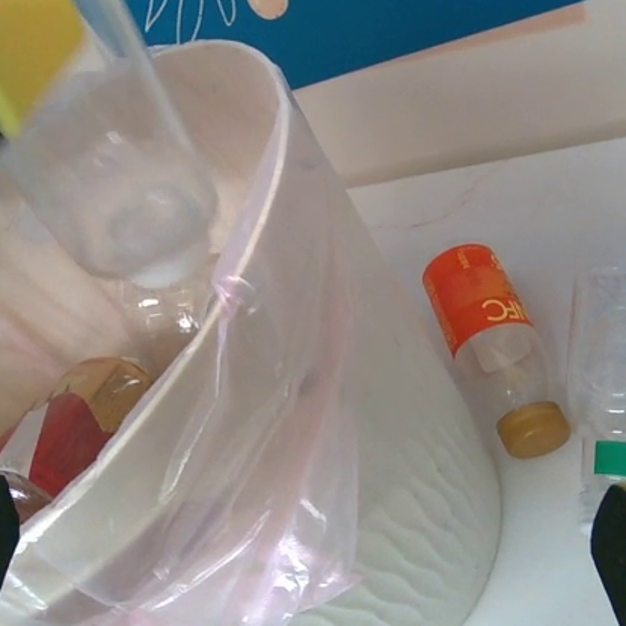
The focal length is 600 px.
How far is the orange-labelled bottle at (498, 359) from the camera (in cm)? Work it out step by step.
Real size ≈ 15.3 cm
Endpoints: (458, 246), (534, 458)
Size in pixels = sqrt((534 - 458)^2 + (458 - 246)^2) = 225 px
Depth = focal length * real size / size in pixels = 600 * 15.3 / 225 = 40.8 cm
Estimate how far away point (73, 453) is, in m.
0.251
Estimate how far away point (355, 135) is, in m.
0.584
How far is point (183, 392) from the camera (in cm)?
14.5
